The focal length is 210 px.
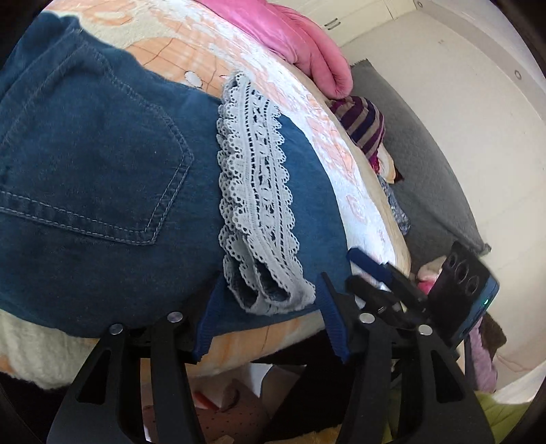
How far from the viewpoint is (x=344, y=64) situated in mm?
971

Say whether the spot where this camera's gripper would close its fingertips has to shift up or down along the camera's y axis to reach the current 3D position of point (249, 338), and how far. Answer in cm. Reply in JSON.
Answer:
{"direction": "down", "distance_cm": 4.4}

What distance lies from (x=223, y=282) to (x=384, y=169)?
4.648 feet

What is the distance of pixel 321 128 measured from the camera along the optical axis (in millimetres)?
485

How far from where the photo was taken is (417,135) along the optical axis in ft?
4.095

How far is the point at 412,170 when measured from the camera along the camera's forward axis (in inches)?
48.94

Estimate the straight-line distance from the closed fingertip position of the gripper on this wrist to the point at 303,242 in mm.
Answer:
52

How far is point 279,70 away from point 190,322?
2.195ft

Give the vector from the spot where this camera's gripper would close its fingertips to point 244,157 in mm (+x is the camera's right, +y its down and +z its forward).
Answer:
(-18, -81, 7)

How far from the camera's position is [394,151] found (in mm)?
1333

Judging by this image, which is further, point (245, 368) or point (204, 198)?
point (245, 368)

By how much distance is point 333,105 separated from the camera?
1.019 metres

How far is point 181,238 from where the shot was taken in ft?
0.329

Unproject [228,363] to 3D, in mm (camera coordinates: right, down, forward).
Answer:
(-28, 93, 116)

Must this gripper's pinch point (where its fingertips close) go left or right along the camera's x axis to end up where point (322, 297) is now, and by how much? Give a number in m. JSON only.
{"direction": "right", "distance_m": 0.027}

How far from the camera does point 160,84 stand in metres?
0.116

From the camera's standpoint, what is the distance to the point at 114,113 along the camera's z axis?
0.079 metres

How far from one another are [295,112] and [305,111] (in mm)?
97

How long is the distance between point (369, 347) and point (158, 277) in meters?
0.091

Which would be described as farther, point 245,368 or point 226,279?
point 245,368

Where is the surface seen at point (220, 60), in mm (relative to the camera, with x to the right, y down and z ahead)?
(-78, -253, 243)

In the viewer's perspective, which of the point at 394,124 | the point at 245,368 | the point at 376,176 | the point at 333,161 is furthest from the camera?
the point at 394,124

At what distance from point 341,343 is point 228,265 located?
0.073 meters

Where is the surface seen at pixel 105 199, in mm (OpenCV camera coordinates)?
(-72, -11, 70)

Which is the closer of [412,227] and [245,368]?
[245,368]

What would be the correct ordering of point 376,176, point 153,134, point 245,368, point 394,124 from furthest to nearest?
1. point 394,124
2. point 376,176
3. point 245,368
4. point 153,134

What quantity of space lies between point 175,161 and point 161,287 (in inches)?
2.77
